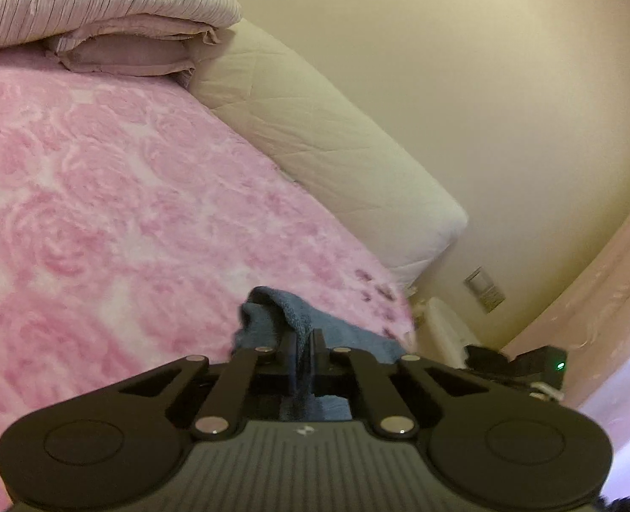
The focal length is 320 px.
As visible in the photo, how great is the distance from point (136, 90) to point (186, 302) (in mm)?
437

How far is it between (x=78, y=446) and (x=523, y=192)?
105.9 centimetres

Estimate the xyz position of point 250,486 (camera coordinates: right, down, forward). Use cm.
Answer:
(-1.2, 4.2, 4.6)

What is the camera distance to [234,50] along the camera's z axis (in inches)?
24.92

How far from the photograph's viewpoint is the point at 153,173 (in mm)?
326

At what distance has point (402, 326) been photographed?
1.798 feet

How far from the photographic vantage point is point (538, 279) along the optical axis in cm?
88.8

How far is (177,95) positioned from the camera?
22.85 inches

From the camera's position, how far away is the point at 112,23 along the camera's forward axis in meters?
0.384

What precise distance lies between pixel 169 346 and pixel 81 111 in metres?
0.321

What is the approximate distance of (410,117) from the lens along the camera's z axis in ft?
2.622

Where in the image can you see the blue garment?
(345, 331)

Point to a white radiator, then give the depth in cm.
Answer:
(442, 327), 75.5 cm

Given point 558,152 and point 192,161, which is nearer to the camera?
point 192,161

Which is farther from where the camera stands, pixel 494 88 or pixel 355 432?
pixel 494 88

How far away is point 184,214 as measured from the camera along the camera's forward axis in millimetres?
325

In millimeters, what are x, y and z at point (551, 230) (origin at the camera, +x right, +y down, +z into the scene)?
(775, -85, 823)

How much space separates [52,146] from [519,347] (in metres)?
1.134

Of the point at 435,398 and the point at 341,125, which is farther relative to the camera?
the point at 341,125
